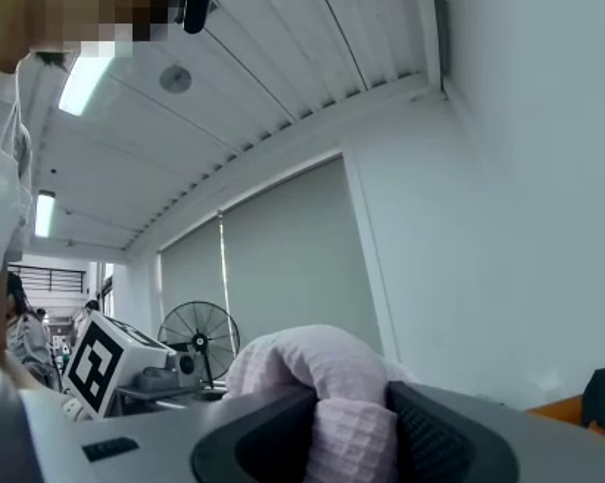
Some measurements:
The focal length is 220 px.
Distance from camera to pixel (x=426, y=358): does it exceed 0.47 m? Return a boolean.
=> true
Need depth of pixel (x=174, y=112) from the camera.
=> approximately 1.79 m
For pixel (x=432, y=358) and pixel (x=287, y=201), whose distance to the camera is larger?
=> pixel (x=287, y=201)
